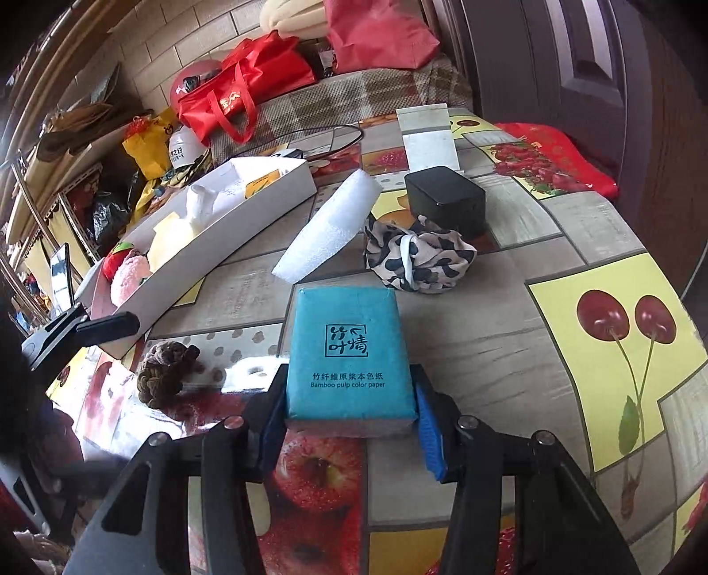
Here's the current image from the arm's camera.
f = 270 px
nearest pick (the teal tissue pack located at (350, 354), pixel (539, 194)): teal tissue pack located at (350, 354)
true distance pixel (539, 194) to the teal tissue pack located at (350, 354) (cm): 22.3
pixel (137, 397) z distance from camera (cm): 16.5
